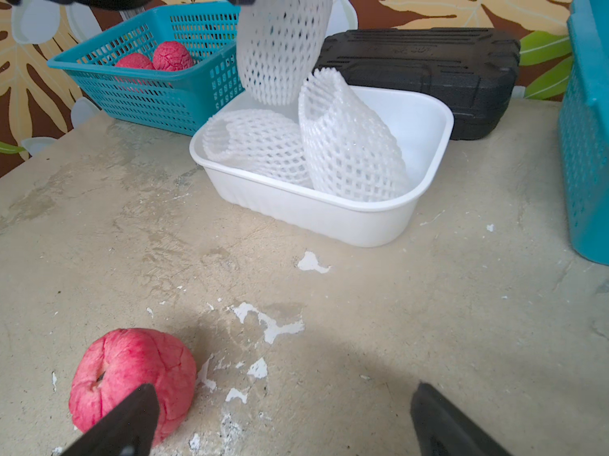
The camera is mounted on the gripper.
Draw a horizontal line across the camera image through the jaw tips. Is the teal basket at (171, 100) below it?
No.
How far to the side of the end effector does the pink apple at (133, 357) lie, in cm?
Roughly 8.9 centimetres to the left for the pink apple at (133, 357).
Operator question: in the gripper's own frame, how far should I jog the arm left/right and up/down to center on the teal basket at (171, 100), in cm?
To center the teal basket at (171, 100) on the tool axis, the gripper moves 15.3 centimetres to the left and 8.3 centimetres up.
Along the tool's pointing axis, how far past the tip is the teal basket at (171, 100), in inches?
Still 13.7 inches.
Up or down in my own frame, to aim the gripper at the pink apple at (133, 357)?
To aim directly at the pink apple at (133, 357), the end effector must shift, in its own frame, down.
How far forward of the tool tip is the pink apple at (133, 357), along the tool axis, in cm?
I'd say 5.3 centimetres.
